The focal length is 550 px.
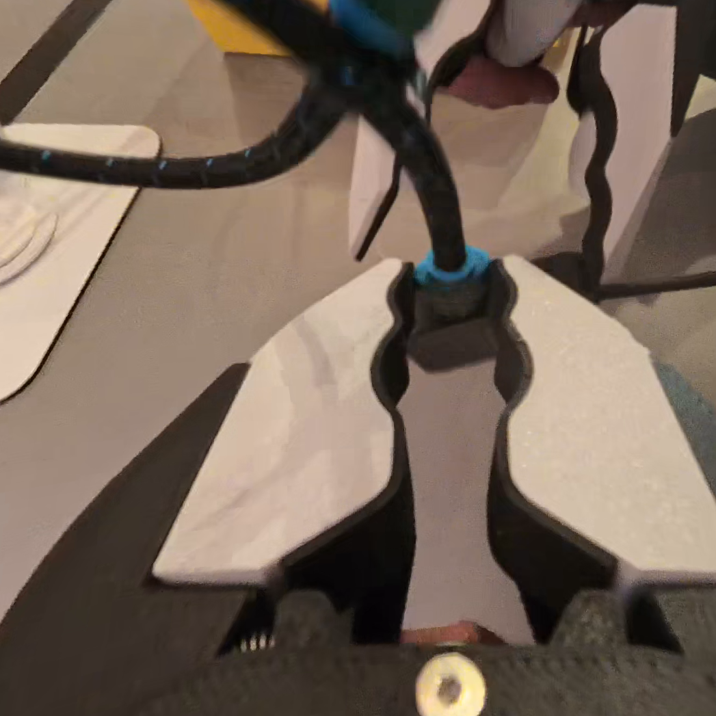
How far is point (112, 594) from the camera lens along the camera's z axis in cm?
6.9

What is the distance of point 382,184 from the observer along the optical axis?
6.65 inches

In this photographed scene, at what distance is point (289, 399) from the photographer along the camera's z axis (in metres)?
0.09

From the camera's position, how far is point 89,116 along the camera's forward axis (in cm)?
47.7

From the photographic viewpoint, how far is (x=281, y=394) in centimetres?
9.1

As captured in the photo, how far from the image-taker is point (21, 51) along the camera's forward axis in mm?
551

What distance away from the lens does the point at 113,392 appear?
0.35 meters

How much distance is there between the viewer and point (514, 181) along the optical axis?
32.8 centimetres

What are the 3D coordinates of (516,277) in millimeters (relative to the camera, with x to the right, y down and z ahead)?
(35, -18, 110)

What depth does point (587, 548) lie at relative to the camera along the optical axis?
0.06m
